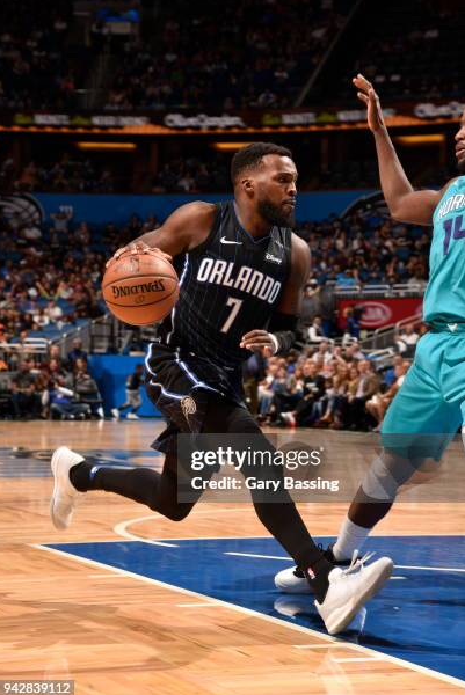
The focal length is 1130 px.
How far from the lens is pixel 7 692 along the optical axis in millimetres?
3464

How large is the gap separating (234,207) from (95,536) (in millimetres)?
2822

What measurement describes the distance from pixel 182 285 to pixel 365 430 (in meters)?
13.6

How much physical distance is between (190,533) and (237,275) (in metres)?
2.87

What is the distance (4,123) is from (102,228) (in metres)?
4.76

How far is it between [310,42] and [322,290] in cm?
1428

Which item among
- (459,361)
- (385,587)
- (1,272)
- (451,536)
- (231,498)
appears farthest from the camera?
(1,272)

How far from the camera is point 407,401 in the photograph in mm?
4750

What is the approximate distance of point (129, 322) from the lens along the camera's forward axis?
5047mm

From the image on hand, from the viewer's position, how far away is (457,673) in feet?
12.6

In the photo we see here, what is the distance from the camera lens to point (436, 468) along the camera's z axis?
498cm

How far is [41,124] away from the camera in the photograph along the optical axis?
36571 mm

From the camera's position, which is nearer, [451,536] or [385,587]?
[385,587]

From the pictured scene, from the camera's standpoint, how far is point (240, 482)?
38.8ft

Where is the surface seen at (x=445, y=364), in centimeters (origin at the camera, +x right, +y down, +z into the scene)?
(86, 7, 456)

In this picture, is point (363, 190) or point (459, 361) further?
point (363, 190)

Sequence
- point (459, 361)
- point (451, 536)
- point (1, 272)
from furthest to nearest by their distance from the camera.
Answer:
1. point (1, 272)
2. point (451, 536)
3. point (459, 361)

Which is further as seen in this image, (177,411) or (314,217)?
(314,217)

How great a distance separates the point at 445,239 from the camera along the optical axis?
4.72 metres

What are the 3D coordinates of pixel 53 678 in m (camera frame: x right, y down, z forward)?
(-0.58, 1.08, 3.69)

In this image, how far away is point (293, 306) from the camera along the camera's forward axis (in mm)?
5341

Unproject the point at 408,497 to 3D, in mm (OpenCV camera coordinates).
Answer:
(1593, 1357, 10225)

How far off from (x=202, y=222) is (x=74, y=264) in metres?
28.3
